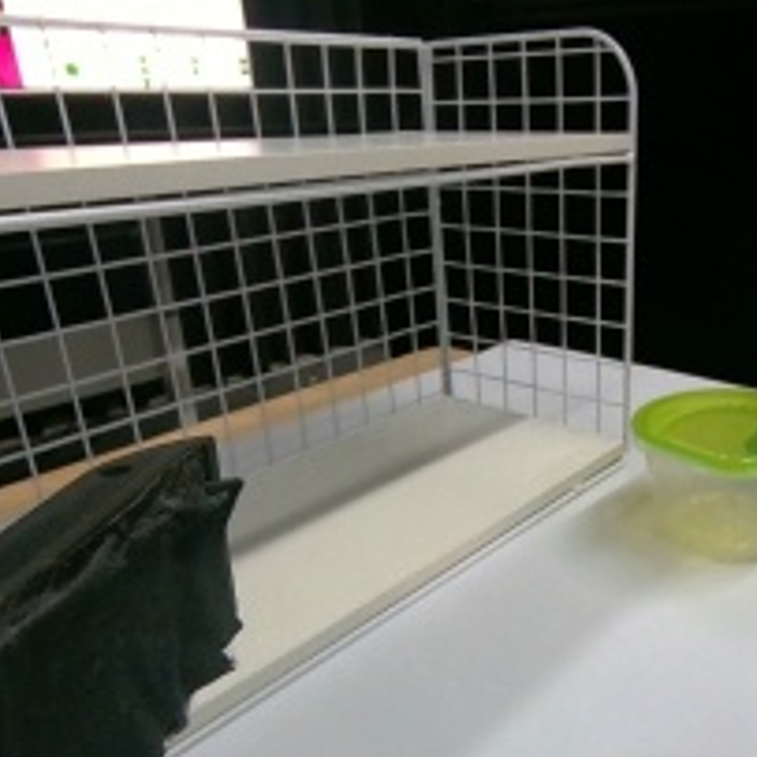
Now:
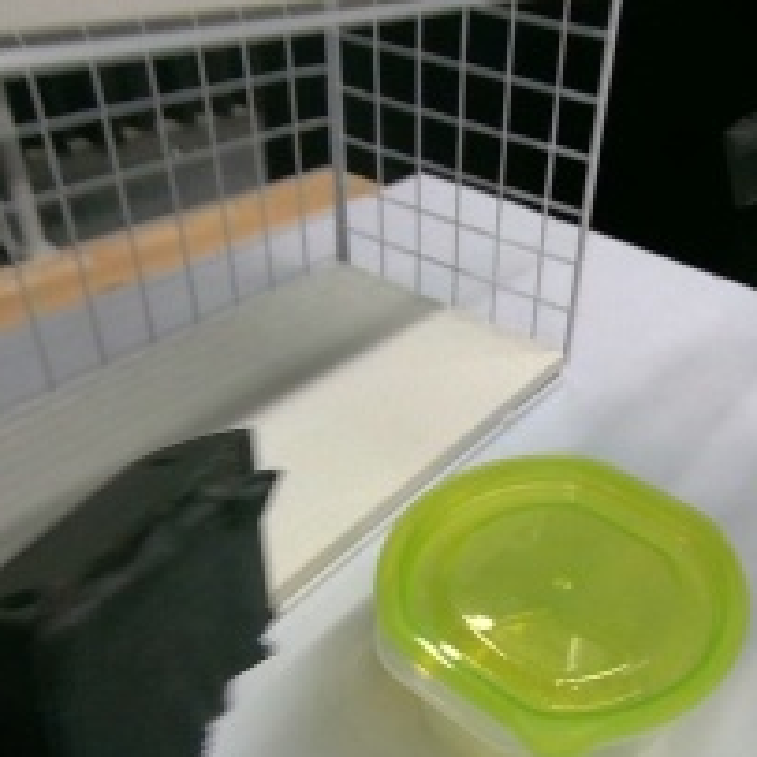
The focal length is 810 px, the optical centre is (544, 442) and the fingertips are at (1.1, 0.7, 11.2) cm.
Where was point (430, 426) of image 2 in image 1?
[513, 489]
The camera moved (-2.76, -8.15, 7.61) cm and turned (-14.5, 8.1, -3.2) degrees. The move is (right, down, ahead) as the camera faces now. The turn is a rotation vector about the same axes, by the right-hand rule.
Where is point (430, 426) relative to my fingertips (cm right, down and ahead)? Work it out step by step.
Match in image 1: (513, 489)
Lens distortion: small
Without the rotation = (513, 489) rotated by (14.5, -8.1, 3.2) degrees = (398, 276)
Parallax in y = 276 - 426 = -150 px
Pixels from centre = 276 - 442 = -166 px
Depth = (focal length * move down - pixels from centre * move ahead) / parallax = (810 * (-8.15) - (-166) * 7.61) / (-150) = (-6601.5 - (-1263.26)) / (-150) = -5338.24 / (-150) = 35.6 cm
Right of the camera = (x - centre x) * depth / focal length = (430 - 544) * 35.6 / 810 = -5.0 cm
Down from the camera = (y - centre y) * depth / focal length = (426 - 442) * 35.6 / 810 = -0.7 cm
Offset = (right, down, depth) - fingertips = (-5.0, -0.7, 35.6) - (1.1, 0.7, 11.2) = (-6.1, -1.4, 24.4) cm
If I closed now, would that point be between the fingertips? no
